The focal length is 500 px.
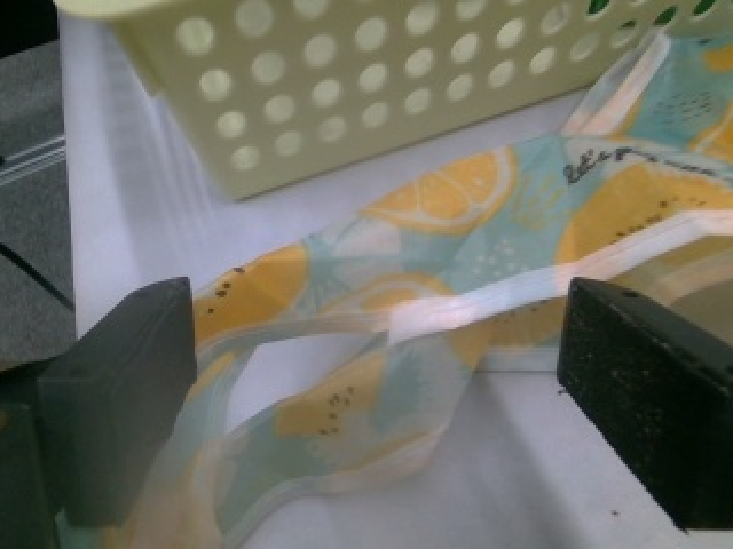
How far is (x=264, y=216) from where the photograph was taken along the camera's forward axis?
17.9 cm

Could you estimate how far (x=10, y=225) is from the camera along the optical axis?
1048 mm

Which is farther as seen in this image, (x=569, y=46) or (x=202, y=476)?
(x=569, y=46)

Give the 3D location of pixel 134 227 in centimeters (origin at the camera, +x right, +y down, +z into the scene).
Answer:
(-8.8, -1.8, 18.3)

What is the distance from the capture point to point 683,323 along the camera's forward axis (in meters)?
0.078

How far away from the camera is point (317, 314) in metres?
0.129

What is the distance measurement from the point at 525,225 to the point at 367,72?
2.54 inches

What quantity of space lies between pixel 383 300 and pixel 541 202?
0.052m

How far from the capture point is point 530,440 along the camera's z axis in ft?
0.440

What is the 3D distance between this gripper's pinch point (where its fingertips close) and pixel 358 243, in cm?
2.8

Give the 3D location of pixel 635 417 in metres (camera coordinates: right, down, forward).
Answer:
(0.040, 0.021, 0.077)

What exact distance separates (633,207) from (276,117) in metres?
0.102

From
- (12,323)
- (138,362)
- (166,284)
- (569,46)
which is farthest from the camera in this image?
(12,323)

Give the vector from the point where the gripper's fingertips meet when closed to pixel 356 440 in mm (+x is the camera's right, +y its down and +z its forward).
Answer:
(-4, 38, 20)

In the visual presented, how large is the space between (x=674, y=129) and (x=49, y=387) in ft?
0.626

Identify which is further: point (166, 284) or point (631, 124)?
point (631, 124)

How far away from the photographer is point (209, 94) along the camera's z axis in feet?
0.448

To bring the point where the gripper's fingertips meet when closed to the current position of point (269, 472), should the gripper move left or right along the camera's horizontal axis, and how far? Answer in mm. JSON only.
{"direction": "left", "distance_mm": 27}

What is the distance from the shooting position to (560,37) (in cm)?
16.4

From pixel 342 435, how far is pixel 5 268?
1184mm

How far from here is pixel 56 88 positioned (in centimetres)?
125.5

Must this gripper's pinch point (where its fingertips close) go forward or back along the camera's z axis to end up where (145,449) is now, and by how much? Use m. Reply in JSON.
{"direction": "back", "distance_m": 0.042}

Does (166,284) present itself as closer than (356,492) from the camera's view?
Yes

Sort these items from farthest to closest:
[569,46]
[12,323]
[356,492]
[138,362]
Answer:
[12,323] → [569,46] → [356,492] → [138,362]

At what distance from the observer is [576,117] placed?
0.603 ft

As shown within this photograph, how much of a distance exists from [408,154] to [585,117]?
6.4 centimetres

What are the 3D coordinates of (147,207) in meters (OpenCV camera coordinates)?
(-0.085, -0.026, 0.187)
